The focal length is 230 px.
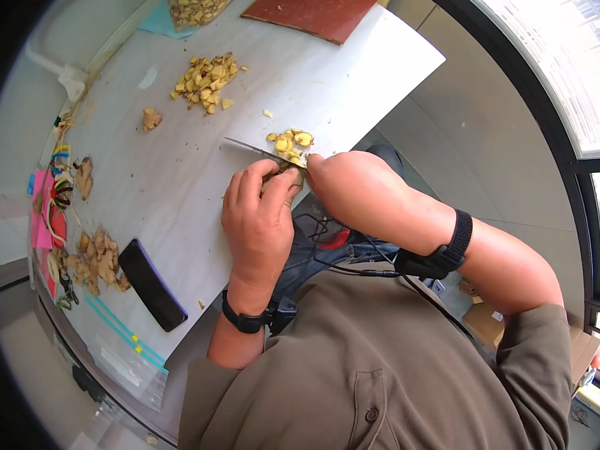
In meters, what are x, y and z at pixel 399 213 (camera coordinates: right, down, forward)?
(0.096, -0.011, 0.210)

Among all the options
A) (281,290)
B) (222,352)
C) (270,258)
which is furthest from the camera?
(281,290)

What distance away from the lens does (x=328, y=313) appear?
0.289 metres

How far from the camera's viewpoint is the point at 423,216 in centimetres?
20.2

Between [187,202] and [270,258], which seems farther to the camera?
[187,202]

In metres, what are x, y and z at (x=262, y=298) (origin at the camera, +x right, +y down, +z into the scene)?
(-0.050, 0.094, 0.285)

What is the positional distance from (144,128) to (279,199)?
0.279 metres

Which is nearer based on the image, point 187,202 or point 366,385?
point 366,385

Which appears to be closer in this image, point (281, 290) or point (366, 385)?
point (366, 385)

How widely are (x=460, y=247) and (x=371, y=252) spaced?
35.1cm

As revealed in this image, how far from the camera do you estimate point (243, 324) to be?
29.8 centimetres

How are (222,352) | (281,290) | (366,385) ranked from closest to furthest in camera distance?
(366,385) < (222,352) < (281,290)

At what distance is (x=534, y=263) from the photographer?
15.1cm

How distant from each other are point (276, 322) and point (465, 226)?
286mm

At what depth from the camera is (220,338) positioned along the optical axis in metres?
0.319

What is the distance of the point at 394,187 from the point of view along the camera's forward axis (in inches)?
8.59

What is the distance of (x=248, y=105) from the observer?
11.98 inches

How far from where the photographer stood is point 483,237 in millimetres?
182

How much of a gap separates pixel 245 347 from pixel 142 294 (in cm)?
82.2

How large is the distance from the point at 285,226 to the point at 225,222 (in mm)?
75

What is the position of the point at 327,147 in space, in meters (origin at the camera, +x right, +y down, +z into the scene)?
(0.038, -0.109, 0.310)

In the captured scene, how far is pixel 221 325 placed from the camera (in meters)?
0.320

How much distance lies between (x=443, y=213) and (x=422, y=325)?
5.22 inches
